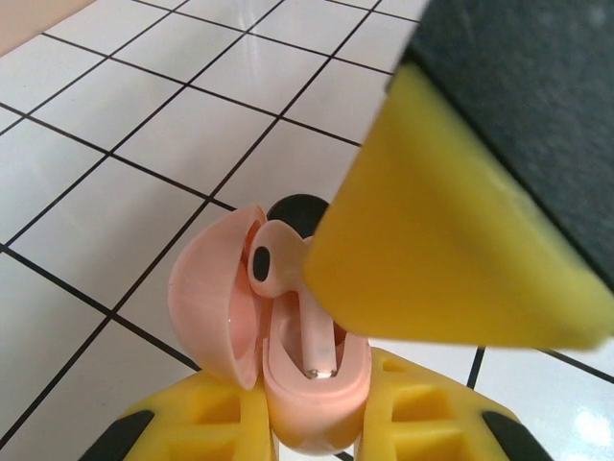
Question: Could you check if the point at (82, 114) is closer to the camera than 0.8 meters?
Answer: yep

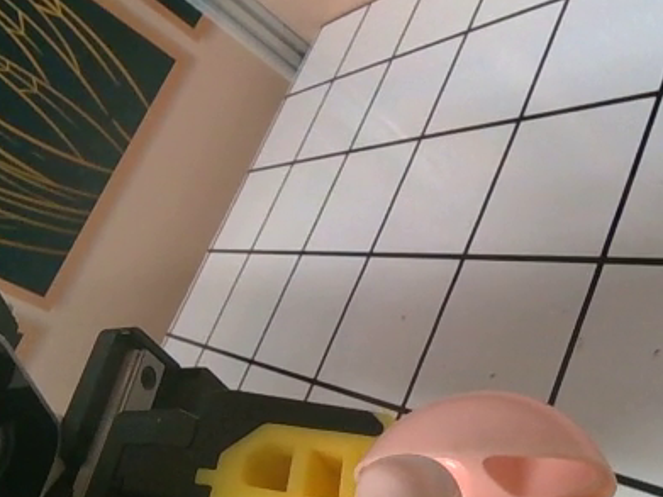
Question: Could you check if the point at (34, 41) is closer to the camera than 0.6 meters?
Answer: nope

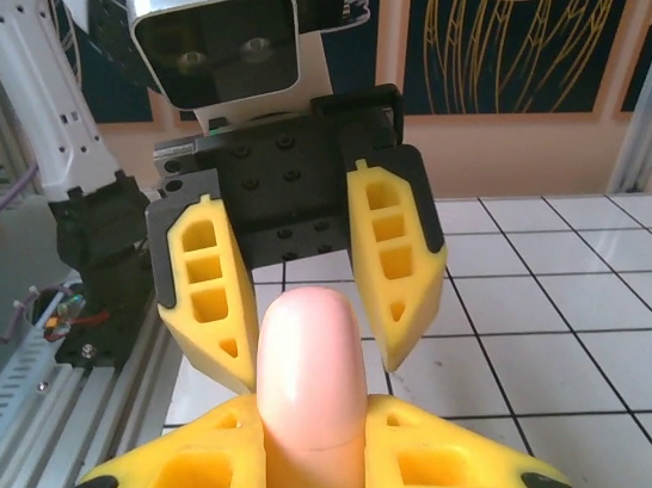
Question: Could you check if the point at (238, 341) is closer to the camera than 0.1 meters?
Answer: nope

